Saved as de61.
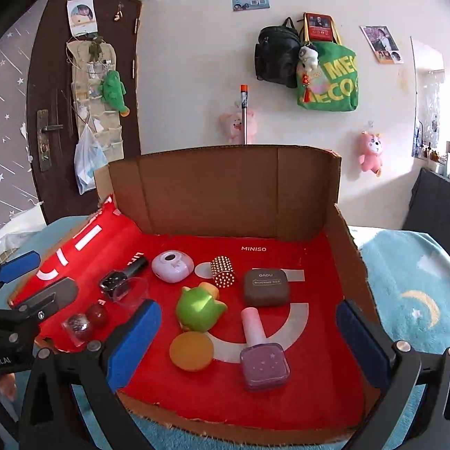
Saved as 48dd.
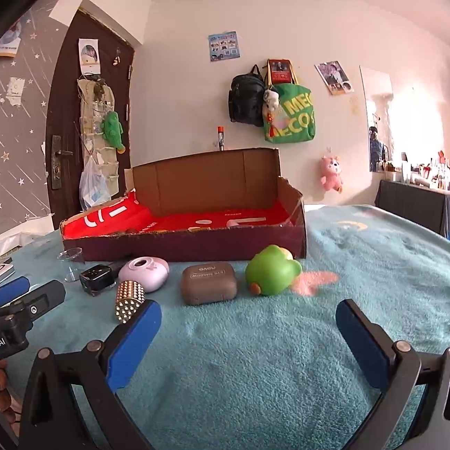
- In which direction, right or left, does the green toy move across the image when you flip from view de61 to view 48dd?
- right
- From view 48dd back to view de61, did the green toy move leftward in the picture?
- yes
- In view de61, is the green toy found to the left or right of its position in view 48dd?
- left
